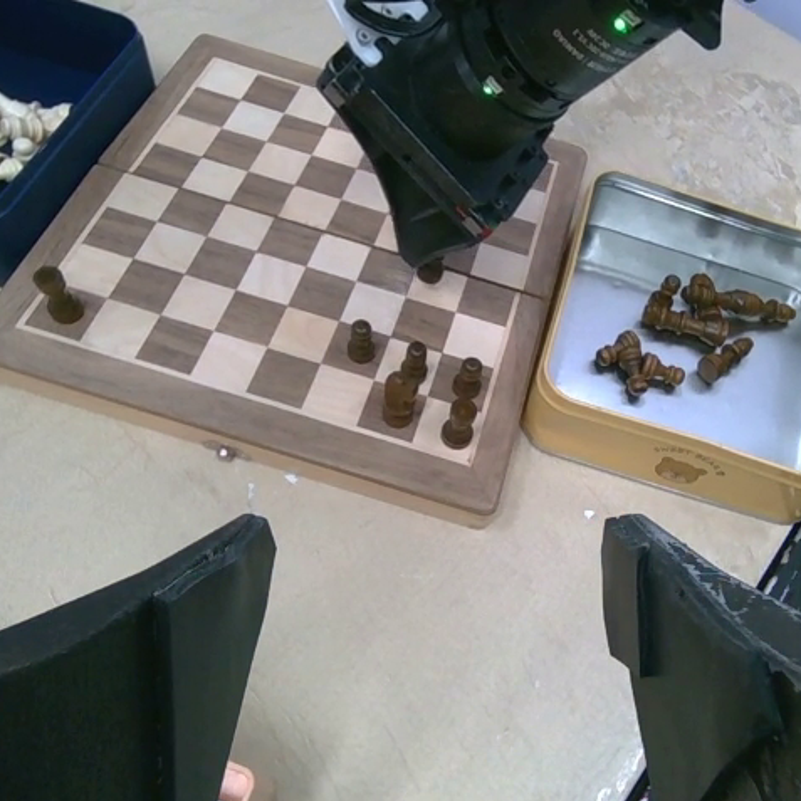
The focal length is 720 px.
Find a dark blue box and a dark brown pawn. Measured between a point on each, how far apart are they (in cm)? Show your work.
Dark blue box: pixel (61, 49), depth ≈ 48.5 cm
Dark brown pawn: pixel (66, 306), depth ≈ 37.4 cm
Difference across the image ≈ 20.3 cm
Depth difference = 48.5 - 37.4 = 11.1 cm
Distance = sqrt(difference across the image^2 + depth difference^2) = sqrt(20.3^2 + 11.1^2) = 23.1 cm
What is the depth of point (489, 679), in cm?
35.6
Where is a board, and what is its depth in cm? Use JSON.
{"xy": [219, 239], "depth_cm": 42.3}
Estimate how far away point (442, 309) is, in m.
0.425
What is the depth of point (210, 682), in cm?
11.4
